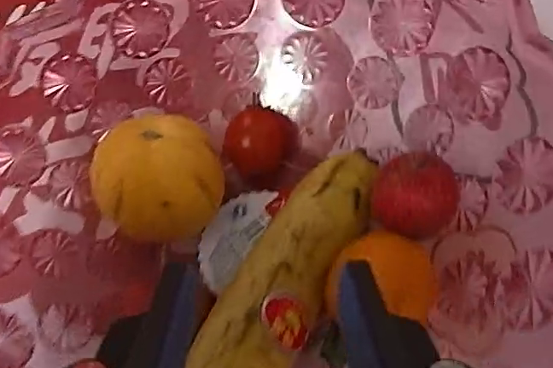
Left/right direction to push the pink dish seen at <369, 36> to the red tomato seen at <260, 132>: left.
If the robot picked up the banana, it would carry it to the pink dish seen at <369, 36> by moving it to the right in the frame.
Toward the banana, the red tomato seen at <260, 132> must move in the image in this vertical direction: down.
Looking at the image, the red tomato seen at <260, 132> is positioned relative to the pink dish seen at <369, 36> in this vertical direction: down.
